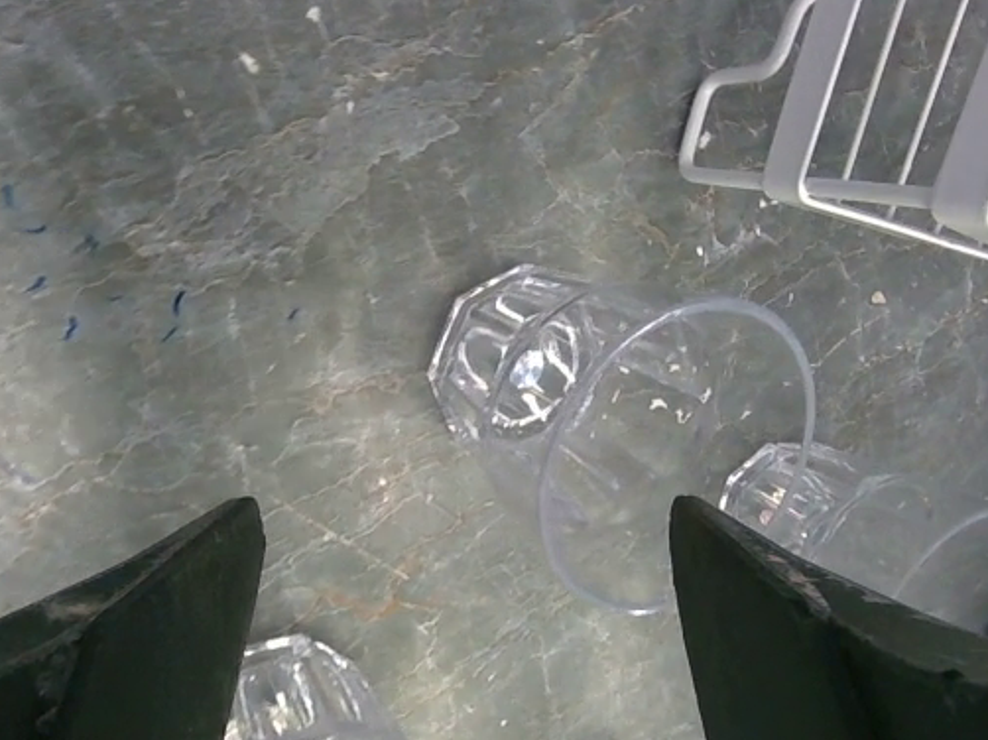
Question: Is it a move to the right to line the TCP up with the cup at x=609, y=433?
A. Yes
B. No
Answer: A. Yes

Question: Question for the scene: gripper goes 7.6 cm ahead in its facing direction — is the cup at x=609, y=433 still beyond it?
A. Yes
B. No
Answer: A. Yes

